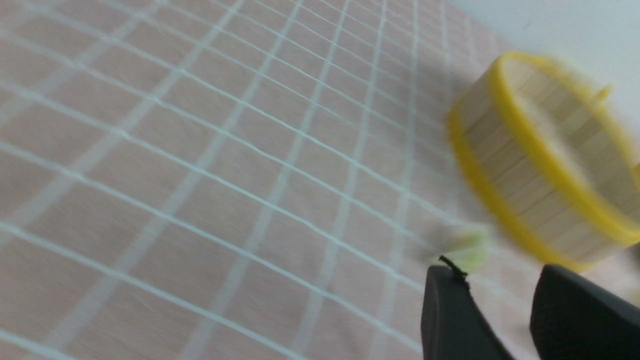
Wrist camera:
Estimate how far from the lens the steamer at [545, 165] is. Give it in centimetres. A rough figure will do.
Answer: 35 cm
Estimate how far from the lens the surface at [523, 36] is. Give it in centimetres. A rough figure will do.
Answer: 70 cm
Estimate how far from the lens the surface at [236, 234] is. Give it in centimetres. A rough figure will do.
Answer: 25 cm
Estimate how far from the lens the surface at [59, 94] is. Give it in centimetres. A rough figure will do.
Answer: 23 cm
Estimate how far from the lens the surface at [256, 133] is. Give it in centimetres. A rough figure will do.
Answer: 31 cm
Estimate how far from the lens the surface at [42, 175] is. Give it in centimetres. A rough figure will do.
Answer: 19 cm
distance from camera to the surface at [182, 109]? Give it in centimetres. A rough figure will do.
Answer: 28 cm
